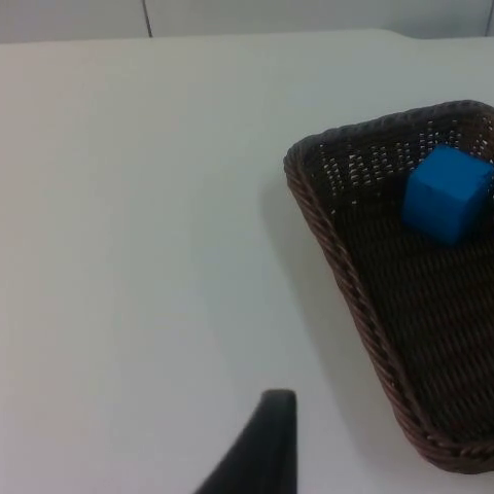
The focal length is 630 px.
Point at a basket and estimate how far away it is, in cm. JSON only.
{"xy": [344, 258], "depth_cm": 43.4}
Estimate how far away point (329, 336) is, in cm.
46.8
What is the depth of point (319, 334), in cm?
46.9
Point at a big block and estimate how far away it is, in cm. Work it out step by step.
Position in the image: (447, 193)
Opposite edges: (427, 236), (463, 153)
Span in pixels = sqrt((463 - 427)^2 + (236 - 153)^2) = 90 px
Actual span: about 7.1 cm
Depth = focal length * actual span / span in pixels = 630 * 7.1 / 90 = 49.7 cm
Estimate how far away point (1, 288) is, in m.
0.49
